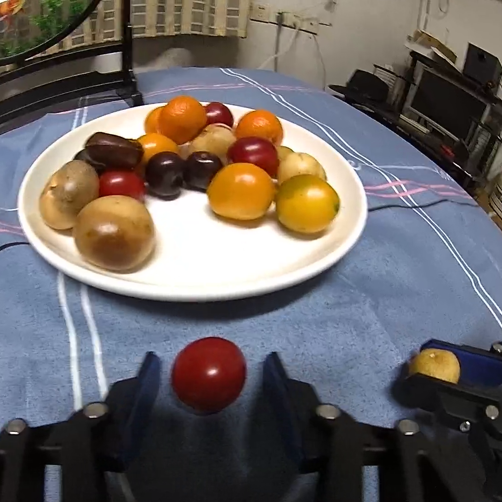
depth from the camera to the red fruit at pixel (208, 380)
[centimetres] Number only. 9.9
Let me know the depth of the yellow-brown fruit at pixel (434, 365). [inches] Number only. 3.7
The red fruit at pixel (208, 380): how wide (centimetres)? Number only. 3.2
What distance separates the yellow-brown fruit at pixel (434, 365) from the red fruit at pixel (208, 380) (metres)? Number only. 0.105
